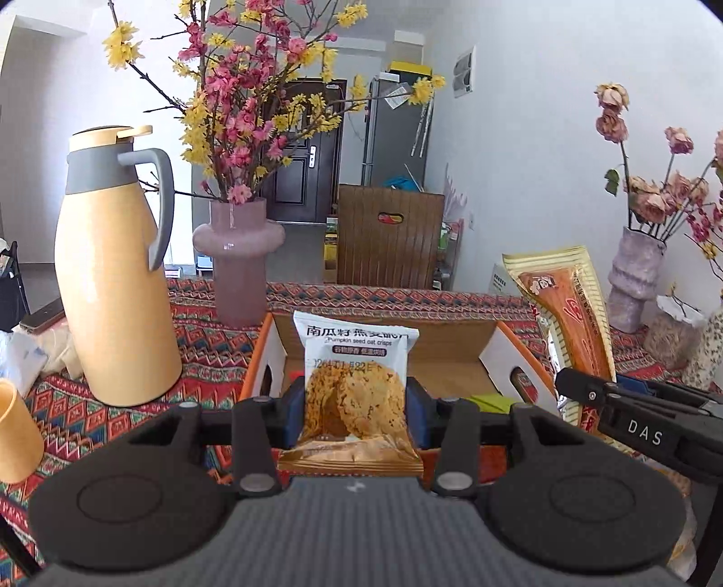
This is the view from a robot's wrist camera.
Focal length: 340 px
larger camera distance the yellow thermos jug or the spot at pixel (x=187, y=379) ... the spot at pixel (x=187, y=379)
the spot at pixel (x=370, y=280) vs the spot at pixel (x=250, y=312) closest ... the spot at pixel (x=250, y=312)
